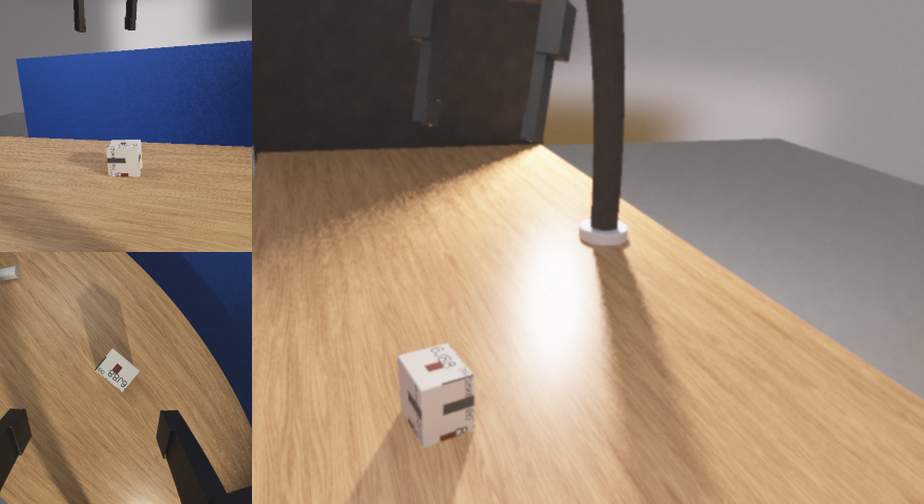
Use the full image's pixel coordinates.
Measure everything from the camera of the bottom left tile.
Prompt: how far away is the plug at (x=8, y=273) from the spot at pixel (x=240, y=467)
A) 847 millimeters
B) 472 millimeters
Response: A) 847 millimeters

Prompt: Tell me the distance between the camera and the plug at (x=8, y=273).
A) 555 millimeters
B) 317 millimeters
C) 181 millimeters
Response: B) 317 millimeters

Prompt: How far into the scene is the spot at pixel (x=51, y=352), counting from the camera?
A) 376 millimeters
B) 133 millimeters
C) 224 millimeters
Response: A) 376 millimeters

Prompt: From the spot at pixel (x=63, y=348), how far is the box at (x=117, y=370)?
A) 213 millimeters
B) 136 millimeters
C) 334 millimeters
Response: B) 136 millimeters

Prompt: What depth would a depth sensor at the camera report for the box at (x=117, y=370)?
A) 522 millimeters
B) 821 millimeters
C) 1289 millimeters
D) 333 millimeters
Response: D) 333 millimeters

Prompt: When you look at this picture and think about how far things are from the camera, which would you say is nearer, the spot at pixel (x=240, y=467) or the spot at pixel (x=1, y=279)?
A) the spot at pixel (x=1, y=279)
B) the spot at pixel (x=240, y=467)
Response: A) the spot at pixel (x=1, y=279)

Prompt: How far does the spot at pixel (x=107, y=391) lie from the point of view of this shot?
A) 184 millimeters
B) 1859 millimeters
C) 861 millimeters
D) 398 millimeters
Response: D) 398 millimeters

